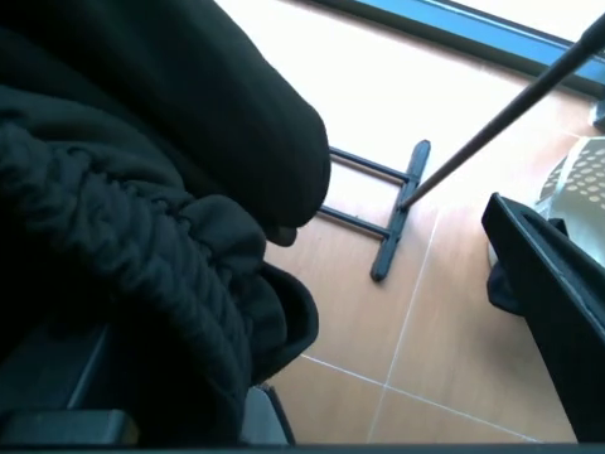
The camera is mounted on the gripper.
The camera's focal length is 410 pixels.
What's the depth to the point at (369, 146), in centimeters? 113.1 centimeters.
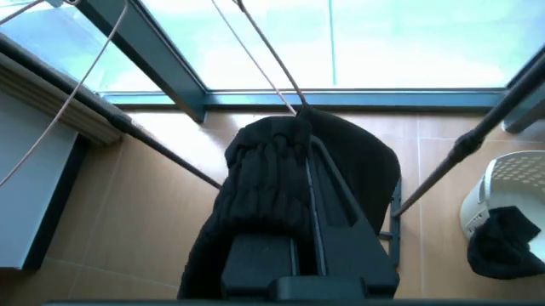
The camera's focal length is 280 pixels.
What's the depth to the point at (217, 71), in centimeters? 144.9 centimeters.
